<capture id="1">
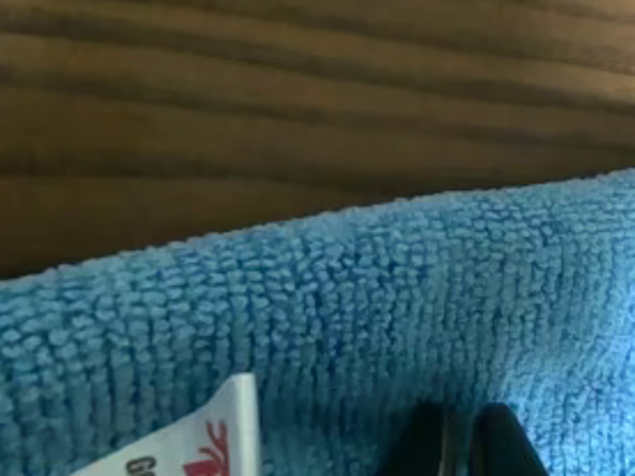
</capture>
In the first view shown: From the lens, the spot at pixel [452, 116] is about 9.9 centimeters away.
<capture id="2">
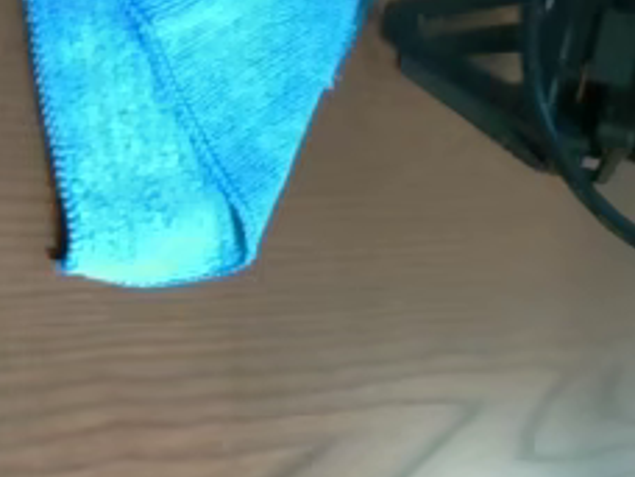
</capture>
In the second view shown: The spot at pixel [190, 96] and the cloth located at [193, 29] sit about 2.2 centimeters from each other.
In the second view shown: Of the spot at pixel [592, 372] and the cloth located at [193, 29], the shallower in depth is the cloth located at [193, 29].
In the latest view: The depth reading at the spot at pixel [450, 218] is 43.2 centimeters.
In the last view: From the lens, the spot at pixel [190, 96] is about 31.6 centimeters away.
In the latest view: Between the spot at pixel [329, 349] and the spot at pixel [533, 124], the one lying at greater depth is the spot at pixel [329, 349].
